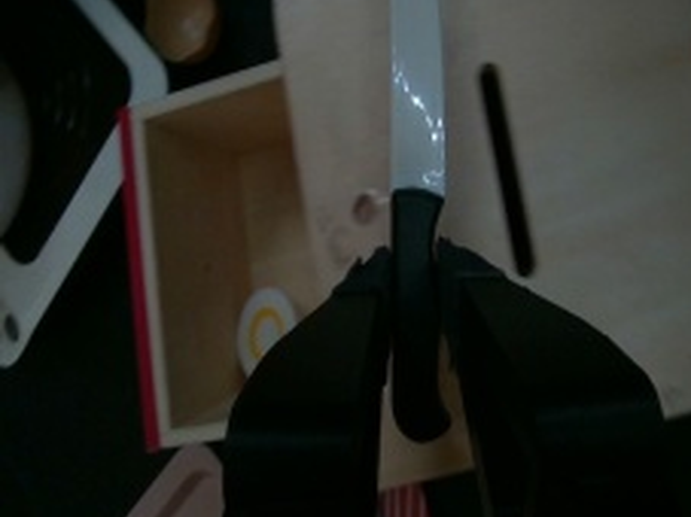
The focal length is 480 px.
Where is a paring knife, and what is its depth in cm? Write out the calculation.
Position in the image: (418, 129)
Opposite edges: (395, 143), (444, 142)
Span in the image = √((444 − 395)² + (143 − 142)²) = 49 px
Real span ≈ 1.3 cm
Distance = focal length × real span ÷ span in the image = 480 × 1.3 ÷ 49 = 12.7 cm
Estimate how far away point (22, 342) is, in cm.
29.4
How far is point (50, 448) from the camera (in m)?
0.315
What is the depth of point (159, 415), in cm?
20.6
